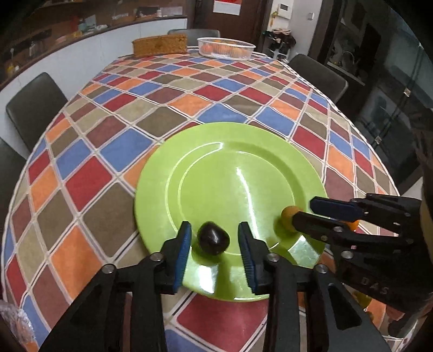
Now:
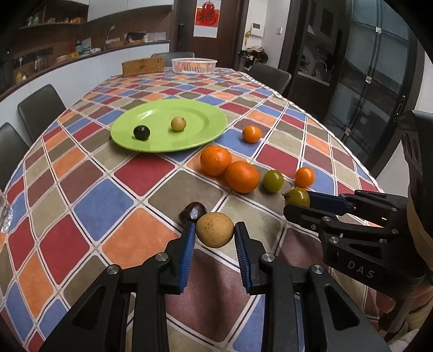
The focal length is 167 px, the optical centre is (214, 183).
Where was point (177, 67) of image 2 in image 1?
[205, 48]
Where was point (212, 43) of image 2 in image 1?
[234, 20]
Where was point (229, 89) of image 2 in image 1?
[285, 94]
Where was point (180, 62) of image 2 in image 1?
[208, 43]
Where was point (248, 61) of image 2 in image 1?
[274, 43]
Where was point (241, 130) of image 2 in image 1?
hidden
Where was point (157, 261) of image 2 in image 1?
on the gripper
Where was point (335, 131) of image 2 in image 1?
[366, 136]
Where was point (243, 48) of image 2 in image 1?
[269, 29]
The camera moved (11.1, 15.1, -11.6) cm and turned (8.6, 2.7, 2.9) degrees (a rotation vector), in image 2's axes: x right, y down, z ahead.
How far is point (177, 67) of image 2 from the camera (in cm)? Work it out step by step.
In image 1: (205, 48)
Lens distortion: too large to triangulate
Depth by eye ~ 72.4 cm
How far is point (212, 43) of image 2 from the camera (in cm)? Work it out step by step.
In image 1: (234, 20)
Lens distortion: too large to triangulate
Depth by eye ~ 173.1 cm
